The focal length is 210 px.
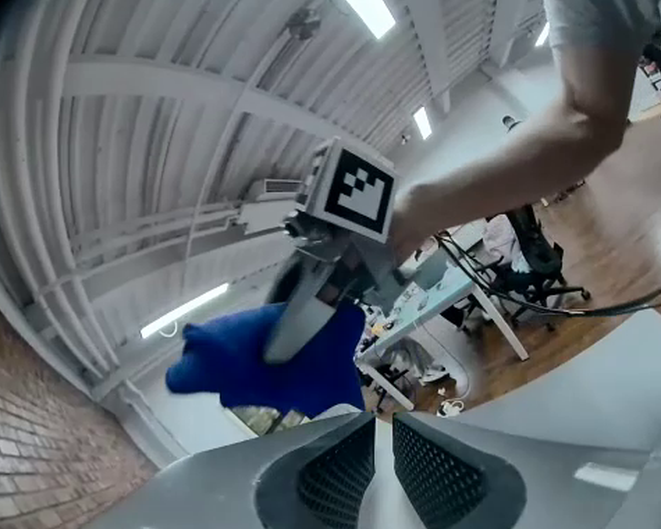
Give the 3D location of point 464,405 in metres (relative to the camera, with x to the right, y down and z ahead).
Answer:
(0.938, 1.012, 1.099)

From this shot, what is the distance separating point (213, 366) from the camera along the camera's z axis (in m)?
0.144

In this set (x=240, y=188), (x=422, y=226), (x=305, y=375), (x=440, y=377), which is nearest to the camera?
(x=305, y=375)

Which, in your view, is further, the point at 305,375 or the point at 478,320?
the point at 478,320

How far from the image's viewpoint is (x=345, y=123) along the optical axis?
2.784 m

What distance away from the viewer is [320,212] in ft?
0.485

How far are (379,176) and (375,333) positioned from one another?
155.3 cm

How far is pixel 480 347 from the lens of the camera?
1468 millimetres

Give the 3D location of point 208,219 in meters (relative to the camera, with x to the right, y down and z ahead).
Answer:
(-1.233, -0.477, 2.088)

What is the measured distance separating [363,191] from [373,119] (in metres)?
3.680

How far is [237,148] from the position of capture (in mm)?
2058

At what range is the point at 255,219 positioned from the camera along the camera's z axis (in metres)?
2.661

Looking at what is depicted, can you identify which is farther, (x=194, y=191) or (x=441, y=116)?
(x=441, y=116)

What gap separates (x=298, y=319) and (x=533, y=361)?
5.363 ft

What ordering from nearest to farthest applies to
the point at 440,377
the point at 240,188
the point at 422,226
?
the point at 422,226, the point at 440,377, the point at 240,188

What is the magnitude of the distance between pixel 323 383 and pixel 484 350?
1.907 meters

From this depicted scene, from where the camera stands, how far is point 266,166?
2.551 metres

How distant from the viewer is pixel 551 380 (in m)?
0.236

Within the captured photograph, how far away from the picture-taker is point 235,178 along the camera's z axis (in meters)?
2.359

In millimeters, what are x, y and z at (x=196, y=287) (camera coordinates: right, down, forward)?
(-1995, 275, 3004)

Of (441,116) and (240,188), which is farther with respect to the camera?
(441,116)

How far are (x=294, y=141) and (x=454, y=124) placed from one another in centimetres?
312.2

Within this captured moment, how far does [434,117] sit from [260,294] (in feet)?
15.390
